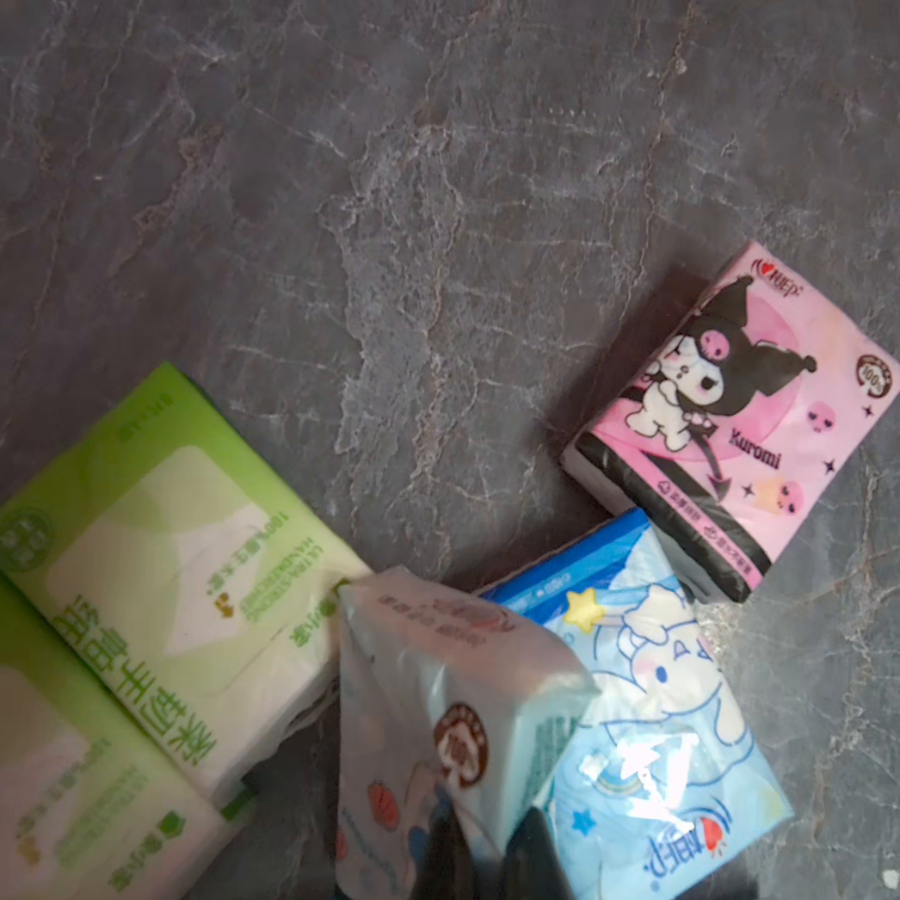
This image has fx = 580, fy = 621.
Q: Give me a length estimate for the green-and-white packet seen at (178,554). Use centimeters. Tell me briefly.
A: I'd say 7.2 cm.
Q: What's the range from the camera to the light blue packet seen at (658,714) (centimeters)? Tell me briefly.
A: About 12.6 cm.
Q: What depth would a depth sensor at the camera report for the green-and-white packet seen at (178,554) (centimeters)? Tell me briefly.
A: Close to 12.0 cm.
